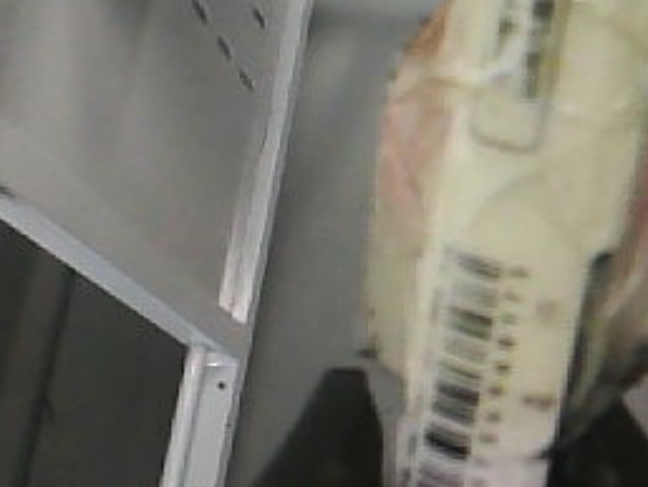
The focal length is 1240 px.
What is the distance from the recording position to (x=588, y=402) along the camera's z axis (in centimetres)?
10.1

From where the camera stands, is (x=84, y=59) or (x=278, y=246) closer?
(x=84, y=59)

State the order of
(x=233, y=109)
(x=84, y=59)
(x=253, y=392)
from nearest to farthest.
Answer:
(x=84, y=59) → (x=233, y=109) → (x=253, y=392)

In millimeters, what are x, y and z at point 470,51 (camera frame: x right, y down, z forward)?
(11, -14, 91)

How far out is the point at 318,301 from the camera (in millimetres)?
1115

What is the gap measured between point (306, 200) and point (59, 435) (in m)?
0.288

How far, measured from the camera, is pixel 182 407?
653 millimetres

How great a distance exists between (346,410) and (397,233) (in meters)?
0.015

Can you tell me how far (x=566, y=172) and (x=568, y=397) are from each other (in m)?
0.018

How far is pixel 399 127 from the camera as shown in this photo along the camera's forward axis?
0.099 m

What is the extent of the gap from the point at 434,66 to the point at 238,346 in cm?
60.2

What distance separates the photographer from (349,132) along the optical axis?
45.66 inches

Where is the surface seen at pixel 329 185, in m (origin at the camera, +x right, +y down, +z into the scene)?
(0.004, -0.053, 1.148)

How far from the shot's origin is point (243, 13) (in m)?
0.668

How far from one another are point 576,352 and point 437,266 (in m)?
0.012

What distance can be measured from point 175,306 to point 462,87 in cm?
51.0

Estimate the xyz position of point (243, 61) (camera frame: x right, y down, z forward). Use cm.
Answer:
(-4.4, -9.8, 67.6)

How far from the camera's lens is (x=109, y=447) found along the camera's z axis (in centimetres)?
111.1

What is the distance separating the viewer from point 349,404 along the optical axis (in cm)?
10.5

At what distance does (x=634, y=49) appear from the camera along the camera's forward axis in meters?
0.087

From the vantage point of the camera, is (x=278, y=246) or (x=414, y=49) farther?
(x=278, y=246)

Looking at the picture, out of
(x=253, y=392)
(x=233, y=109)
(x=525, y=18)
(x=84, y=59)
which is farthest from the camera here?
(x=253, y=392)

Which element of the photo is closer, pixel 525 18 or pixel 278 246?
pixel 525 18
